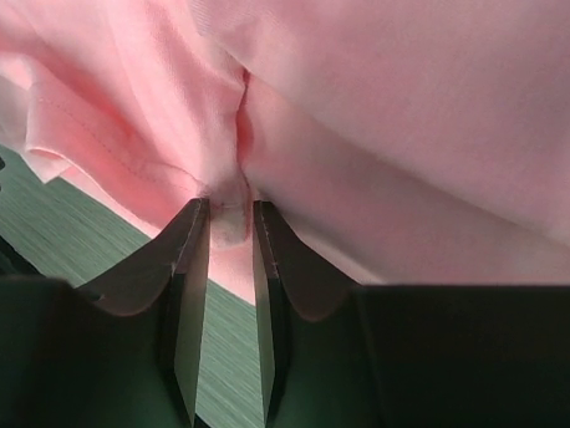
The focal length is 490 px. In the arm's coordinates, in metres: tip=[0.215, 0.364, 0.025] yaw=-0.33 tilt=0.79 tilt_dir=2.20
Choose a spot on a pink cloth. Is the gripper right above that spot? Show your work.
Pink cloth: at (360, 18)
Spot straight below the gripper: (231, 210)
Error right in the picture ≈ 0.035 m
Error up in the picture ≈ 0.063 m
Picture right, in the arm's axes = (cos(yaw), sin(yaw)) = (cos(-0.33), sin(-0.33)) = (0.946, -0.324)
Picture up, in the arm's axes = (-sin(yaw), cos(yaw)) = (0.324, 0.946)
Move = error right × picture right + error up × picture up = 0.035 × (0.946, -0.324) + 0.063 × (0.324, 0.946) = (0.054, 0.048) m
Goal = tip + move = (0.215, 0.364) + (0.054, 0.048) = (0.269, 0.412) m
Distance to move = √(0.054² + 0.048²) = 0.072 m
Lined up (within 0.02 m)? 0.072 ≥ 0.02, so no
